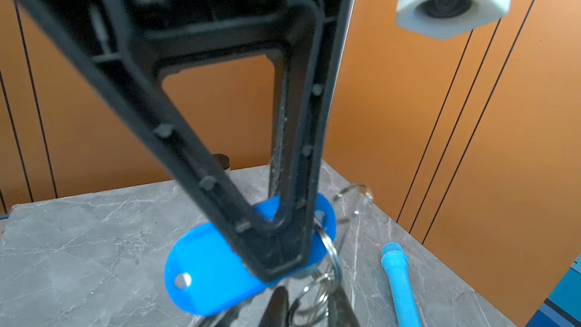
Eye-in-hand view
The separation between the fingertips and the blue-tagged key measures 0.04 m.
